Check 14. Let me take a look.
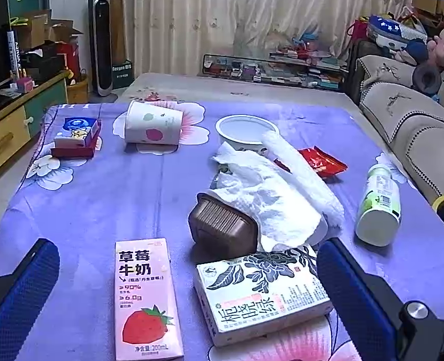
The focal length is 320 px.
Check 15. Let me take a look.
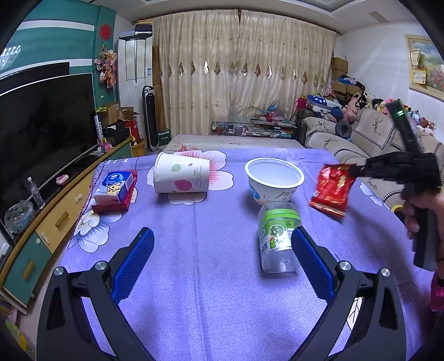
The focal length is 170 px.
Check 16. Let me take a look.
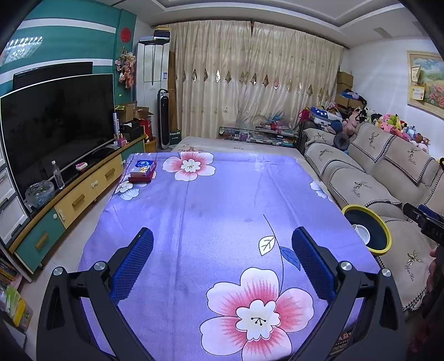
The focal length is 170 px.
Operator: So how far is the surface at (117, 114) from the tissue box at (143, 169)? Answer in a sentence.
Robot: That's roughly 179.4 centimeters.
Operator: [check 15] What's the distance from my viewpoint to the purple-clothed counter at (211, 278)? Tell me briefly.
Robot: Roughly 16.2 centimeters from the viewpoint.
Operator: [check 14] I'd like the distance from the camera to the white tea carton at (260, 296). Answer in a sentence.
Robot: The depth is 26.7 centimeters.
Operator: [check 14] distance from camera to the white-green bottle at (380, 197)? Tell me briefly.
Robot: Approximately 35.3 centimeters.
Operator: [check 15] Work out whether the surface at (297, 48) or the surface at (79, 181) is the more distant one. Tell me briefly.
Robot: The surface at (297, 48), I'd say.
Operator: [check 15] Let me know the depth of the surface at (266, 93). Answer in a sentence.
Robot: I'd estimate 246.0 centimeters.
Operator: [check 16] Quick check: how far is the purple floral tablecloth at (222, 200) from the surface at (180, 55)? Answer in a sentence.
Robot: I get 303.1 centimeters.
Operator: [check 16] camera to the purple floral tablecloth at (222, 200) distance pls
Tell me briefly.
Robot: 40.6 centimeters or so.
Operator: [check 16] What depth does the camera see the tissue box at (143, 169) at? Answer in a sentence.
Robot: I'd say 44.3 centimeters.
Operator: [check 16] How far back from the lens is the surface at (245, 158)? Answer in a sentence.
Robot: That's 58.1 centimeters.
